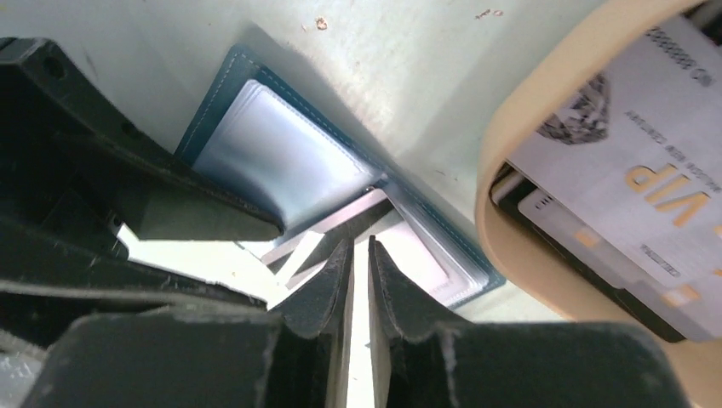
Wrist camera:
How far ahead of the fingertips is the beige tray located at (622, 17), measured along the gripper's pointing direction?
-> 0.7 cm.
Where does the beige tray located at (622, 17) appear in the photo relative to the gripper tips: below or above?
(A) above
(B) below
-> (A) above
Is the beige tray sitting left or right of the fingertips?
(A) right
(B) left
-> (A) right
